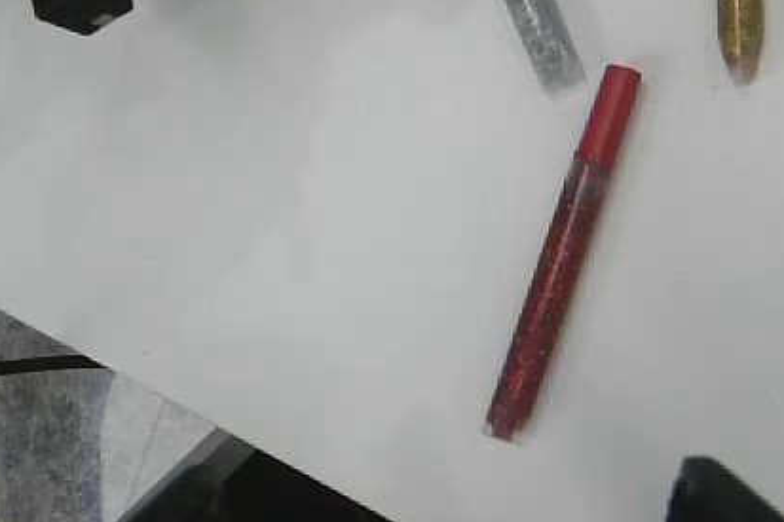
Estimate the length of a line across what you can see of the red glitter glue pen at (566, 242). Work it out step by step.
Actual size ≈ 12.8 cm
Edge pixels: (501, 437), (626, 68)
Size in pixels = √((626 - 501)² + (437 - 68)²) = 390 px
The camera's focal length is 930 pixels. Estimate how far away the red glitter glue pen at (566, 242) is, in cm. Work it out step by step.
Distance = focal length × actual size / size in pixels = 930 × 12.8 / 390 = 30.5 cm
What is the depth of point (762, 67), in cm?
30.0
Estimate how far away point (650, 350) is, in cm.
31.1
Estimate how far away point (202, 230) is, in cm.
36.3
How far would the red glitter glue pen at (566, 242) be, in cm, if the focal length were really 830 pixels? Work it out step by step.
Distance = focal length × actual size / size in pixels = 830 × 12.8 / 390 = 27.2 cm
